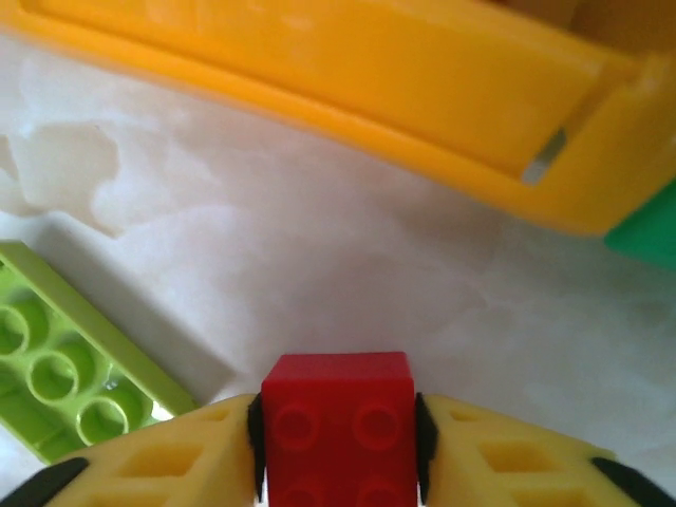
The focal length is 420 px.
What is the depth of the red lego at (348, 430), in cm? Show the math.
True size ≈ 3.0 cm
Edges: (265, 432), (414, 429)
Apparent size = √((414 − 265)² + (432 − 429)²) = 149 px
Depth = focal length × true size / apparent size = 420 × 3.0 / 149 = 8.5 cm
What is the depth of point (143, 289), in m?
0.107
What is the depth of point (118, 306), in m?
0.108
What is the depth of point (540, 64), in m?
0.054
